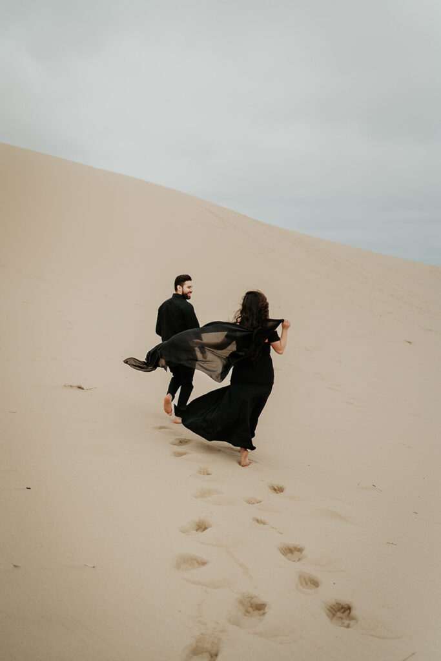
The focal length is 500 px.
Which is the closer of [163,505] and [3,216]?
[163,505]

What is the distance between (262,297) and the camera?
425 cm

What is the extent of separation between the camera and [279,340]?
429cm

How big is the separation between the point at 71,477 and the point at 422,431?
179 inches

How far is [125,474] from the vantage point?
345cm

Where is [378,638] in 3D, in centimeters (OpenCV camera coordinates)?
(70, 137, 221)

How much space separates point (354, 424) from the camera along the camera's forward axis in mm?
6199

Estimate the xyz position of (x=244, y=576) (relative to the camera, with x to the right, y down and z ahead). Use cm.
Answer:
(12, 124, 251)

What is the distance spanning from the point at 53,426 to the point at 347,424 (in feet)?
11.8

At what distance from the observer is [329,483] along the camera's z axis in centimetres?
402

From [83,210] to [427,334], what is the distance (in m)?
11.8

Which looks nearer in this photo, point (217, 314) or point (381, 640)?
point (381, 640)

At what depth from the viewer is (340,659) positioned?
2.07 m

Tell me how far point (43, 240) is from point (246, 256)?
6.97 meters

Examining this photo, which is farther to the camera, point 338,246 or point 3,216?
point 338,246

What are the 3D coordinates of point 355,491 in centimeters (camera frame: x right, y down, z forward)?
(106, 126, 391)

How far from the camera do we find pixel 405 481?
432 cm

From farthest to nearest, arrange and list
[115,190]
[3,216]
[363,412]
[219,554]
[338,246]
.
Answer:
1. [338,246]
2. [115,190]
3. [3,216]
4. [363,412]
5. [219,554]

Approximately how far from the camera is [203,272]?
15648mm

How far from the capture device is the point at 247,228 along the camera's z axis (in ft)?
69.6

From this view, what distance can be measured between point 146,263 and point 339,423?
1008 cm

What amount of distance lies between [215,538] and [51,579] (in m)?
0.93

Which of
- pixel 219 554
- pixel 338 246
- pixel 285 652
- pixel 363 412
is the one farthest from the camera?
pixel 338 246
